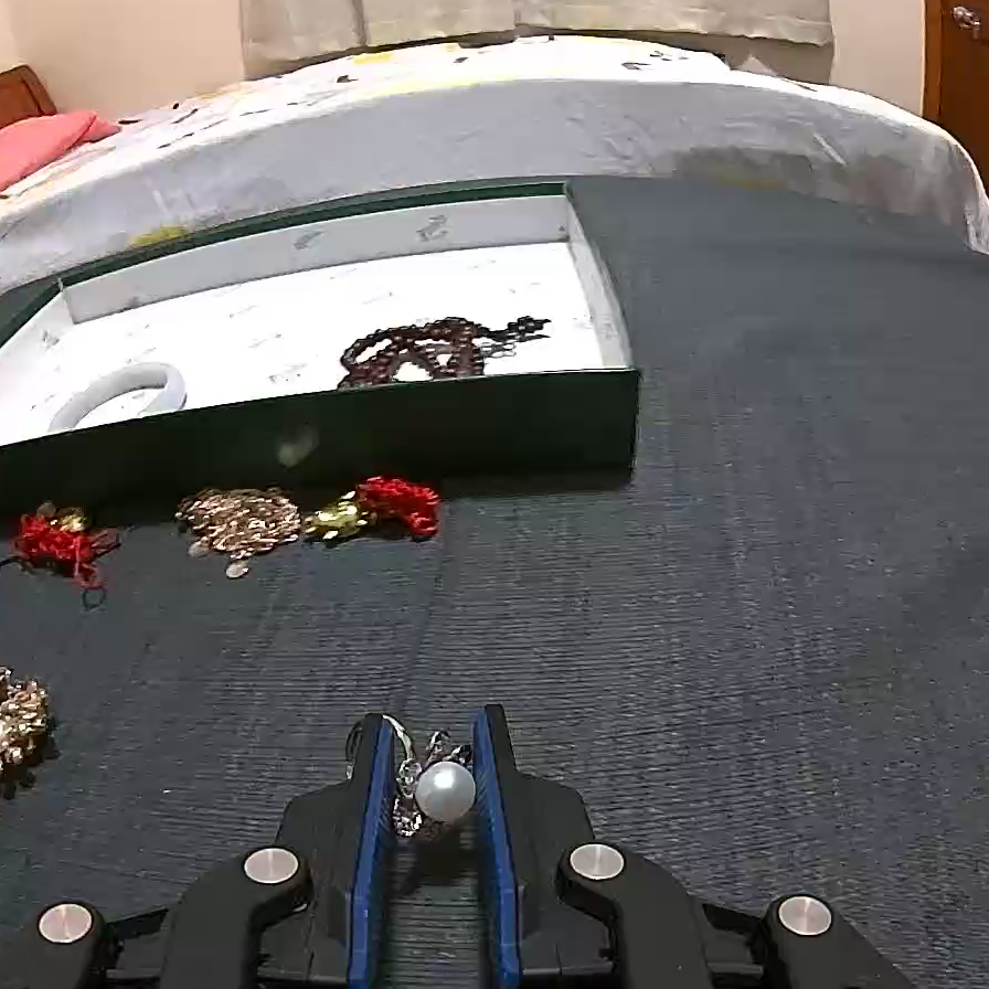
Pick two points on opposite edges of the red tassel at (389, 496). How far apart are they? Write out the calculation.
Physical size ≈ 2.5 cm
Opposite edges: (361, 483), (438, 520)
Apparent size = √((438 − 361)² + (520 − 483)²) = 85 px
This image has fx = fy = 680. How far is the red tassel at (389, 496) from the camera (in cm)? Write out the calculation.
Depth = focal length × physical size / apparent size = 680 × 2.5 / 85 = 20.0 cm
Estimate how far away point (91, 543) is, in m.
0.211
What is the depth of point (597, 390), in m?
0.185
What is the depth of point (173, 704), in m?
0.166
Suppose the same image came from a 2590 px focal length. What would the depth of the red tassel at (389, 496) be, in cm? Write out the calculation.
Depth = focal length × physical size / apparent size = 2590 × 2.5 / 85 = 76.2 cm
